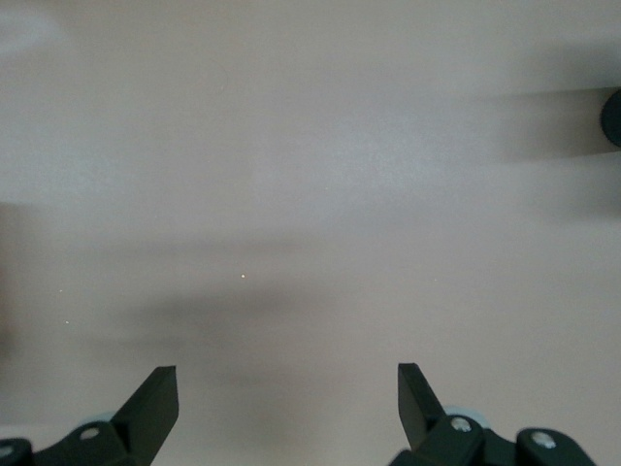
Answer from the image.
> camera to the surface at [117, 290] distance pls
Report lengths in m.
roughly 0.619 m
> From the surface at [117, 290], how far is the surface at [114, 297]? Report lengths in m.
roughly 0.013 m
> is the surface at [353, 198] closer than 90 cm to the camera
yes
